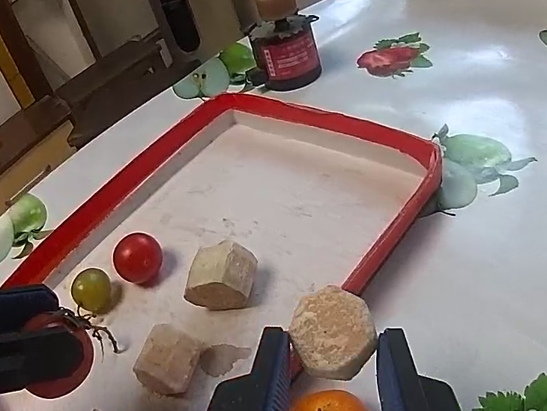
Input: The beige chunk @ (332, 331) width? Use cm.
Output: About 2.4 cm, judging by the image.
Input: Which of the green grape or the beige chunk @ (332, 331) is the shorter distance from the camera?
Output: The beige chunk is closest.
